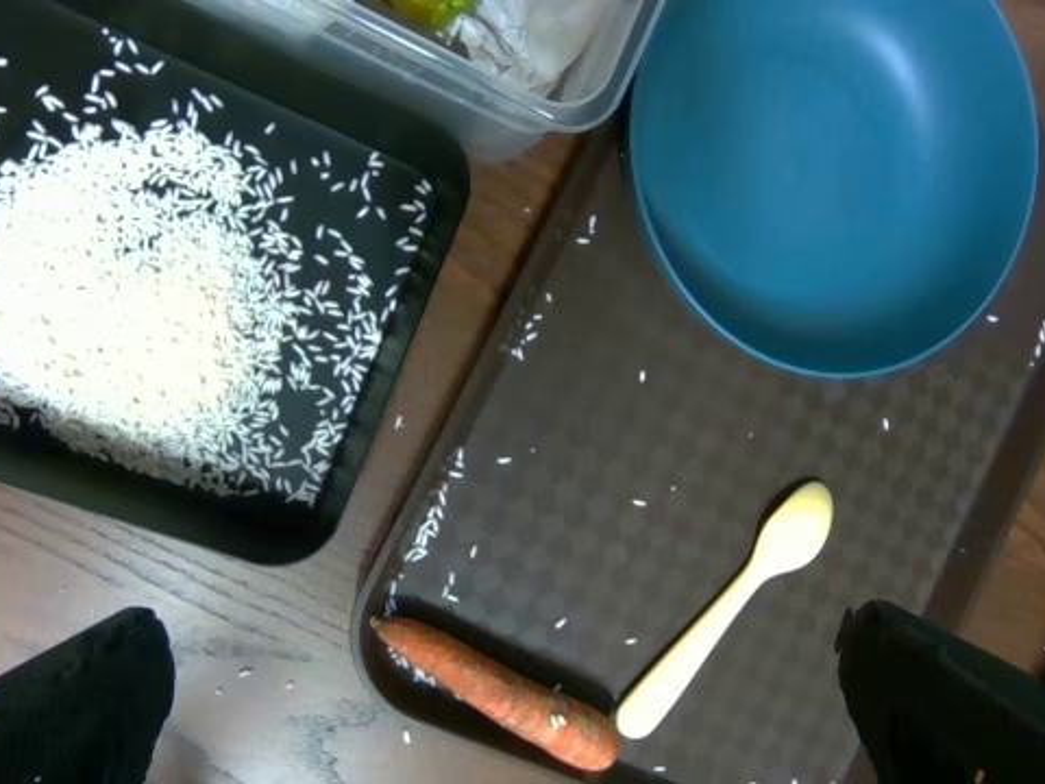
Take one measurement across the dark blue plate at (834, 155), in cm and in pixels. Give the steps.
Real span: about 18.4 cm
Opposite edges: (636, 188), (1035, 188)
Span in the image = 1035 - 636 = 399 px
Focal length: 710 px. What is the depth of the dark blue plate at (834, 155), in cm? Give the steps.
Depth = focal length * real span / span in the image = 710 * 18.4 / 399 = 32.7 cm
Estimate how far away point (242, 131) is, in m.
0.299
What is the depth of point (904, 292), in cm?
34.8
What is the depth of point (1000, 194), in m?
0.332
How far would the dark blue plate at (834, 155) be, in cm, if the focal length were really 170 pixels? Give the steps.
Depth = focal length * real span / span in the image = 170 * 18.4 / 399 = 7.8 cm
